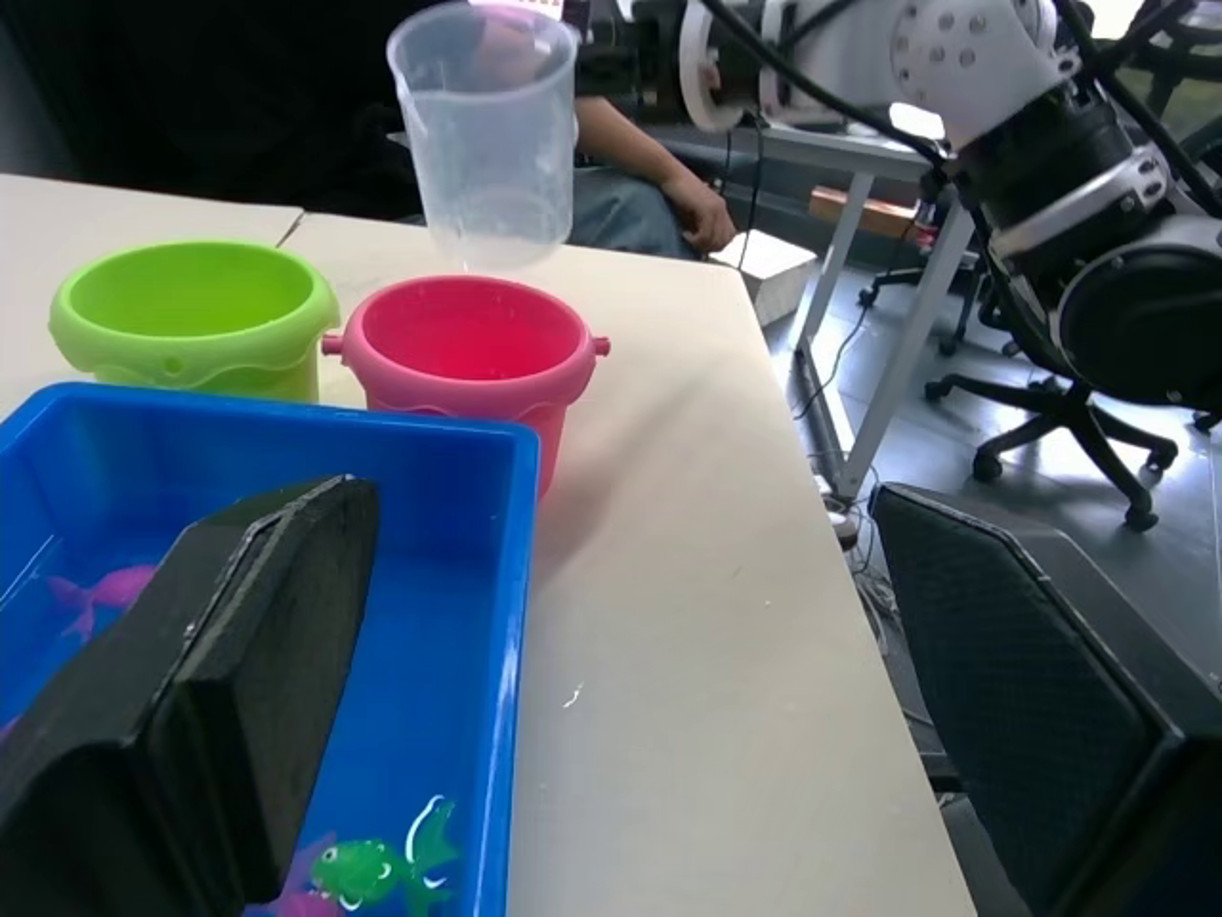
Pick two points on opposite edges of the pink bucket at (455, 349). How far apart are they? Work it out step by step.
True size ≈ 10.6 cm
Opposite edges: (362, 302), (566, 406)
Apparent size = √((566 − 362)² + (406 − 302)²) = 229 px
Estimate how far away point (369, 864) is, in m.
0.217
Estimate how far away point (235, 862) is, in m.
0.062
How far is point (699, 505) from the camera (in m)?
0.414
